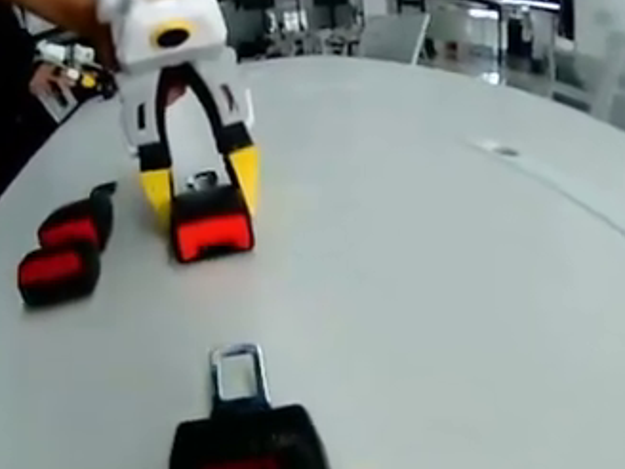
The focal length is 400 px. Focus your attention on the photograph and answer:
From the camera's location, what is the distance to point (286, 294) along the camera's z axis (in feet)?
0.70

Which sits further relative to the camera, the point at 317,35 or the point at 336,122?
the point at 317,35

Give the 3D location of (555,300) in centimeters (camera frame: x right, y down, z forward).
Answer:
(14.5, 3.0, 20.4)

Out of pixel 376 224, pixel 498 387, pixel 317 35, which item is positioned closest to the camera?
pixel 498 387

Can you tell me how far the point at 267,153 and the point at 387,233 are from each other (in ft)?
0.68

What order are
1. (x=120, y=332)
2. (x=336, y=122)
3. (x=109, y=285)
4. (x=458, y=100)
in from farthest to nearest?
(x=458, y=100) → (x=336, y=122) → (x=109, y=285) → (x=120, y=332)

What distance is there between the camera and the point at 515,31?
517.1 centimetres

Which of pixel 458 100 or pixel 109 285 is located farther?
pixel 458 100

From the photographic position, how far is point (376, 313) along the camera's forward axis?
198 millimetres

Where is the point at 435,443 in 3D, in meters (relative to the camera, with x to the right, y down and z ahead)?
(0.049, 0.075, 0.132)

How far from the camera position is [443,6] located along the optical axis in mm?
5571

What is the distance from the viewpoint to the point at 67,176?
45.6cm

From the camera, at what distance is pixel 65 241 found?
8.88 inches

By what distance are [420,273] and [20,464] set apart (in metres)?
0.23

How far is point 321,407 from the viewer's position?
14.9 cm

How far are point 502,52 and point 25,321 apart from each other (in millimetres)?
6850

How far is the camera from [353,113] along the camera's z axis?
1.954 ft

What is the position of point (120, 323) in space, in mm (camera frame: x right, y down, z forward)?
(-103, 46, 197)

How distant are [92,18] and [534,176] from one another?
1.425ft

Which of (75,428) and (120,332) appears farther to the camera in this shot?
(120,332)

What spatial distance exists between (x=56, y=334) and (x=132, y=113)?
166mm

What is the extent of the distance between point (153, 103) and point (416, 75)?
3.143 ft

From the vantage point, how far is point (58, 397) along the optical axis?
149mm
